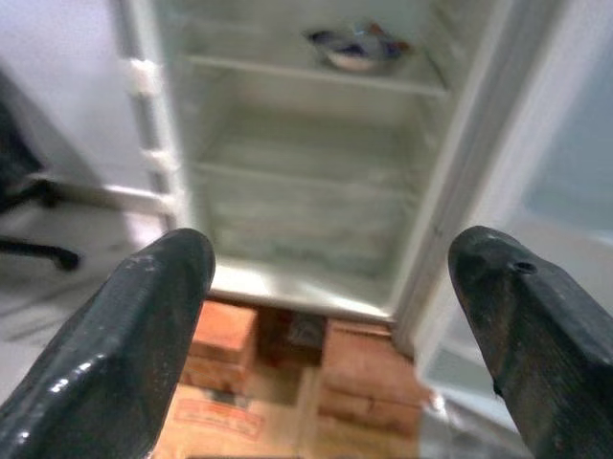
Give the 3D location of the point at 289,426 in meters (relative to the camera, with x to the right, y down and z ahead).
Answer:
(-0.041, 0.406, 0.813)

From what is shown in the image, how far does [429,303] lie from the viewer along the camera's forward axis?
1.963 feet

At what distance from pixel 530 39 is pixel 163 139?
0.452 metres

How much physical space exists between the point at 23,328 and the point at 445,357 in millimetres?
943

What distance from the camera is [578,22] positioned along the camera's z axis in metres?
0.305

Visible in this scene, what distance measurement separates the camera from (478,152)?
0.450 meters

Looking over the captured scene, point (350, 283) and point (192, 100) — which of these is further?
point (350, 283)

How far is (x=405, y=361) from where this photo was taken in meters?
0.731

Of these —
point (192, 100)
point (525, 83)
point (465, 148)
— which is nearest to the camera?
point (525, 83)

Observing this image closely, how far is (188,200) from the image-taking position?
65.2cm

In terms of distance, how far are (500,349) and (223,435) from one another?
0.836 meters

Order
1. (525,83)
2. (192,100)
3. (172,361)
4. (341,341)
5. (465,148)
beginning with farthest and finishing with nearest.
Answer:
1. (341,341)
2. (192,100)
3. (465,148)
4. (525,83)
5. (172,361)

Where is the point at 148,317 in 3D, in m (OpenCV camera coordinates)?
(-0.026, 0.014, 0.064)

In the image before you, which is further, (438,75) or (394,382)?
(394,382)

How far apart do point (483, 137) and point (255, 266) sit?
0.514 meters

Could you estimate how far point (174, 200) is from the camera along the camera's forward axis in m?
0.617

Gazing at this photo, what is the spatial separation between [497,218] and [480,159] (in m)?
0.082

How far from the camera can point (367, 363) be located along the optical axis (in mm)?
727

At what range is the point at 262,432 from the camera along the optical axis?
0.801 metres

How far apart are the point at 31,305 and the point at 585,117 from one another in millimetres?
1159

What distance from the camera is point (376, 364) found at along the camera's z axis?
2.383 ft

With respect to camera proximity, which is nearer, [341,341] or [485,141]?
[485,141]

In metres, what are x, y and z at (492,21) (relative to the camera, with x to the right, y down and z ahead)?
(0.204, -0.235, 0.431)
